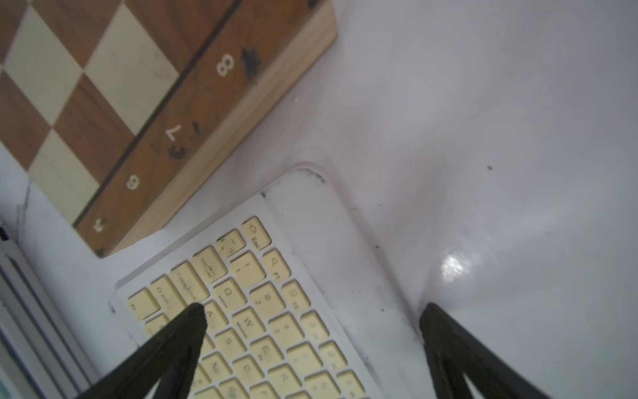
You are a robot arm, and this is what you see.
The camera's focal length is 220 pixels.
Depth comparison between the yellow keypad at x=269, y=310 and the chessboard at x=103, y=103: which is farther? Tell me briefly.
The yellow keypad is deeper.
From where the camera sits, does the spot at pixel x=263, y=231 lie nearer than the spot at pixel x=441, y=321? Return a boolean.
False
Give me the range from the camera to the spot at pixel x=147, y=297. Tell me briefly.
I'd say 129 mm.
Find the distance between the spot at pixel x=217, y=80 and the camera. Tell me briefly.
It's 66 mm away.
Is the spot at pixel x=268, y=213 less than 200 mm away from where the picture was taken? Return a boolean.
True
